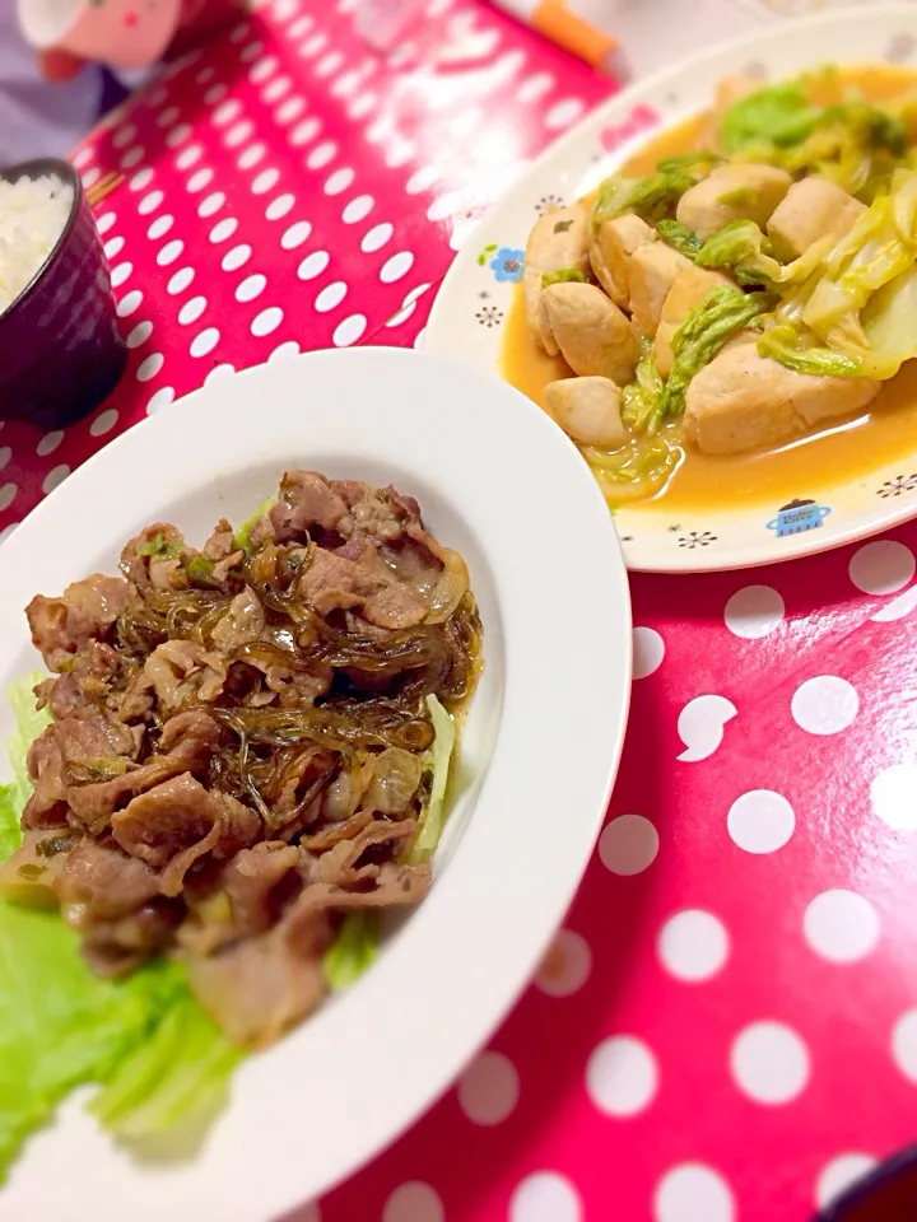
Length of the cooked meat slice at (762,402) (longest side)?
2.3 in

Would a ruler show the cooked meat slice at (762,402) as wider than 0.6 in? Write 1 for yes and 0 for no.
1

